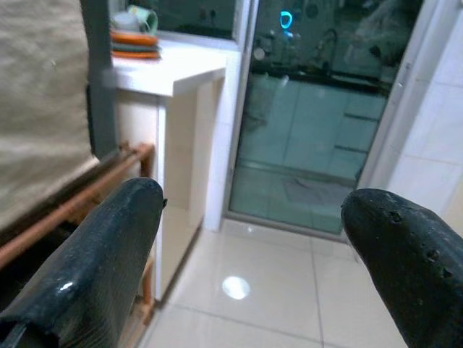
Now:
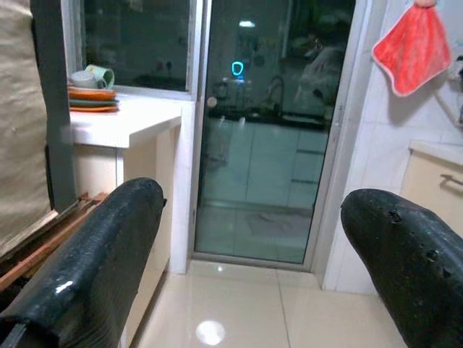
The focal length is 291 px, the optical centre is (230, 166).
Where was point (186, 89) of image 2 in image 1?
[233, 37]
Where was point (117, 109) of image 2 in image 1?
[159, 57]
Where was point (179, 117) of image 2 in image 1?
[224, 69]
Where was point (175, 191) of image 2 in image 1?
[214, 148]
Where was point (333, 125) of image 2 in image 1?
[395, 85]
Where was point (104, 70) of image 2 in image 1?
[147, 13]
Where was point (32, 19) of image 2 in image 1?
out of view
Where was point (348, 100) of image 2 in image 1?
[419, 58]
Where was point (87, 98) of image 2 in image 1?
[129, 43]
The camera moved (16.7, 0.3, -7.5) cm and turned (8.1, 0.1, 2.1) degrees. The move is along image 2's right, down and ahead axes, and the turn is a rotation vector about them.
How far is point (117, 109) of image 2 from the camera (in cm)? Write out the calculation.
Same point in image 1: (159, 57)
Lens distortion: small
With the camera's turn undone = (159, 57) rotated by (-8.1, -0.1, -2.1) degrees = (158, 104)
Disparity in x = 158 − 117 = 41 px
Pixels from centre = 158 − 230 = -72 px
Depth = (focal length × move right − pixels from centre × move ahead) ÷ disparity = (291 × 16.7 − (-72) × (-7.5)) ÷ 41 = (4859.7 − 540) ÷ 41 = 4319.7 ÷ 41 = 105.4 cm
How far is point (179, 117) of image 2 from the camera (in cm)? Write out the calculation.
Same point in image 1: (224, 69)
Lens distortion: small
With the camera's turn undone = (224, 69) rotated by (-8.1, -0.1, -2.1) degrees = (221, 113)
Disparity in x = 221 − 179 = 42 px
Pixels from centre = 221 − 230 = -9 px
Depth = (focal length × move right − pixels from centre × move ahead) ÷ disparity = (291 × 16.7 − (-9) × (-7.5)) ÷ 42 = (4859.7 − 67.5) ÷ 42 = 4792.2 ÷ 42 = 114.1 cm
